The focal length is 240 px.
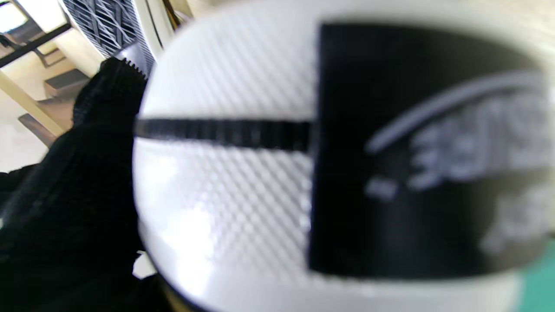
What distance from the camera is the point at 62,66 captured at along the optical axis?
0.706 metres

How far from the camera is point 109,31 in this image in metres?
0.229

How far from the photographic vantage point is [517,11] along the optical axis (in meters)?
0.089

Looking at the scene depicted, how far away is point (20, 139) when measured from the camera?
1.912 ft

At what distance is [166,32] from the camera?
223 millimetres
